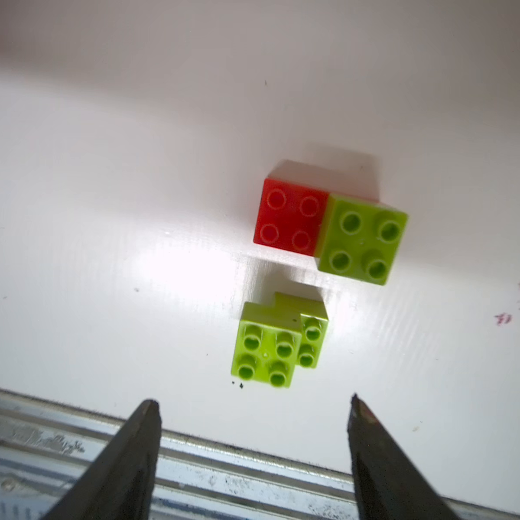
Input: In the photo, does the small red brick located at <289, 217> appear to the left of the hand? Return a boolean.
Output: false
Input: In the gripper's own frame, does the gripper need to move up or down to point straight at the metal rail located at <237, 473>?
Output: down
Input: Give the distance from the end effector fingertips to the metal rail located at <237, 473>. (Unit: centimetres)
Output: 15.7 centimeters
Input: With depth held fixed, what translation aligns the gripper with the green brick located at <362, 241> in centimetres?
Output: right by 4.5 centimeters, up by 3.7 centimeters
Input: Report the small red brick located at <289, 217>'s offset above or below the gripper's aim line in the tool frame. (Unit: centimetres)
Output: up by 4.1 centimeters
